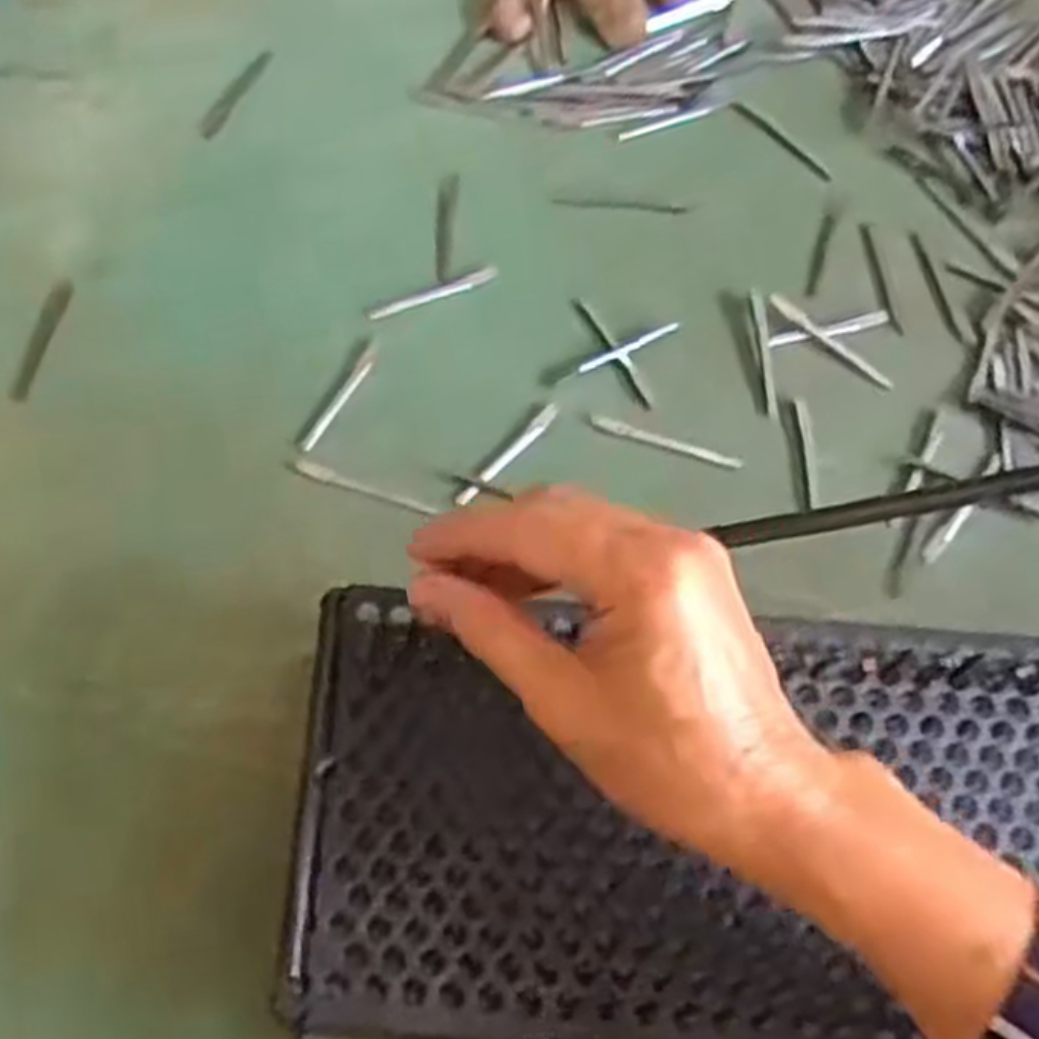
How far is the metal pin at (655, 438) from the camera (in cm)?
53.1
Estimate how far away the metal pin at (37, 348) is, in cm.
55.6
